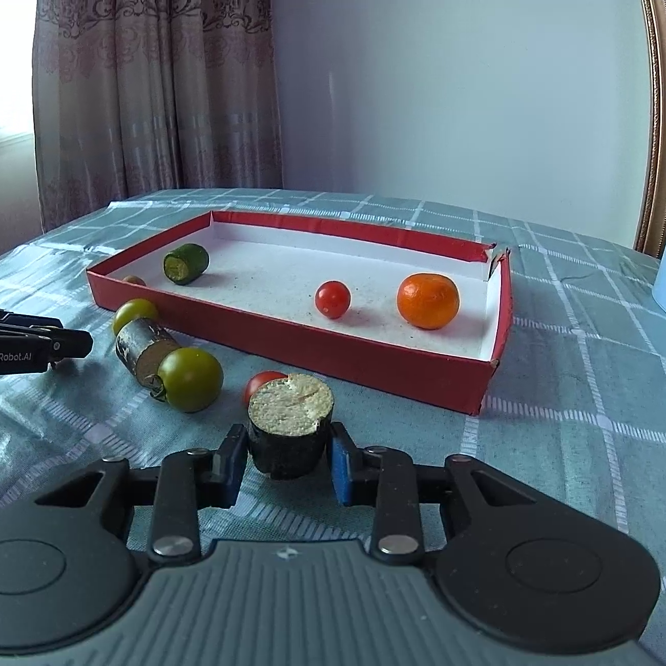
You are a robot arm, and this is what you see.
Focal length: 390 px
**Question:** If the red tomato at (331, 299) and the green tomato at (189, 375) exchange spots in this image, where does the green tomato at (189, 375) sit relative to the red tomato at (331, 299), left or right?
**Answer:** Right.

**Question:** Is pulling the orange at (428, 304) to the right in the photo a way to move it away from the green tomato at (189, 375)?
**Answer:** Yes.

